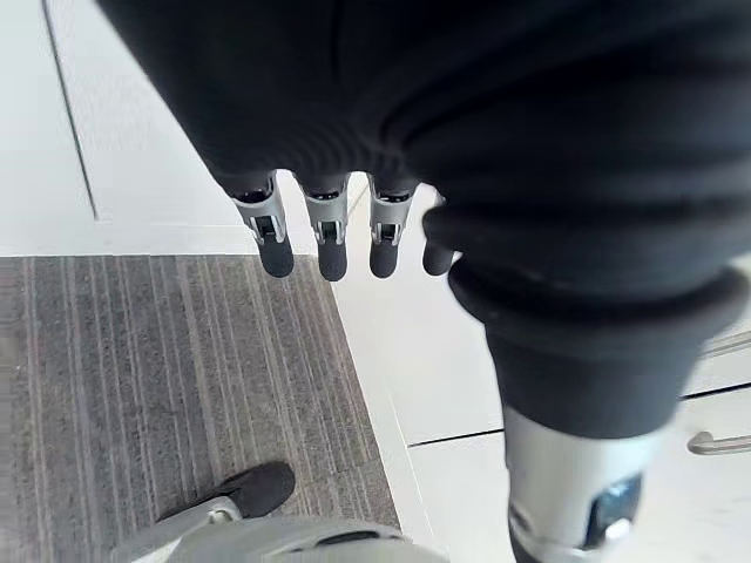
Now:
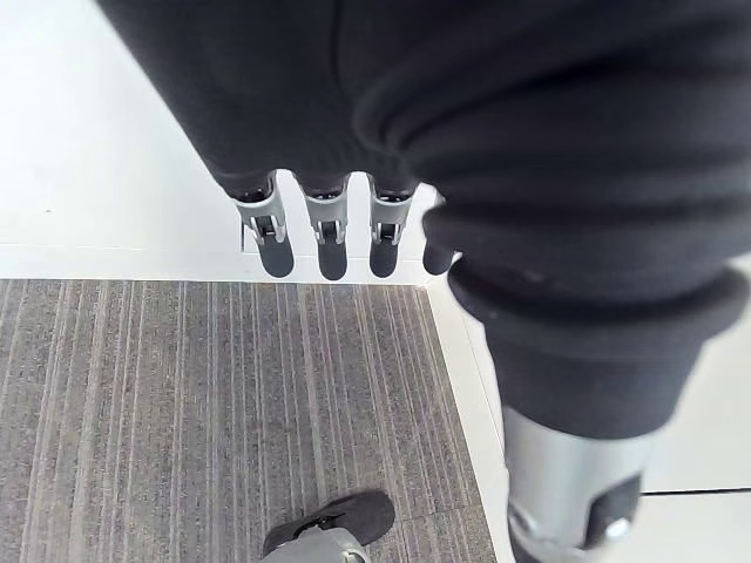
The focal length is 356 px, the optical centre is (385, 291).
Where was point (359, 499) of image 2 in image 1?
[257, 471]
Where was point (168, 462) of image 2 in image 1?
[28, 461]
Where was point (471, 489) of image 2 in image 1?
[370, 446]
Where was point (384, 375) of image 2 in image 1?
[281, 348]
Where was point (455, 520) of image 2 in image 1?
[356, 476]
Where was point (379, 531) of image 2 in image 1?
[279, 499]
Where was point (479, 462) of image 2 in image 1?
[377, 420]
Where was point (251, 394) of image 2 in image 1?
[126, 379]
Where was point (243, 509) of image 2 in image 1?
[126, 499]
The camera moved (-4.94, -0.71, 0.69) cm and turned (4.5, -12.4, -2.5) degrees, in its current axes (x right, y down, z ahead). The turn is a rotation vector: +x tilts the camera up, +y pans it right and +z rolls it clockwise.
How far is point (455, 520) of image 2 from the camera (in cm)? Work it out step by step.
In image 1: (356, 476)
Lens distortion: small
Corrected for the turn = (356, 476) rotated by (-4.5, 12.4, 2.5) degrees = (425, 514)
Parallax in x = 425 - 455 = -30 px
Pixels from centre = 425 - 385 = 40 px
Depth = (focal length * move right - pixels from centre * move ahead) / parallax = (356 * (-4.94) - 40 * 0.69) / (-30) = (-1758.64 - 27.6) / (-30) = -1786.24 / (-30) = 59.5 cm
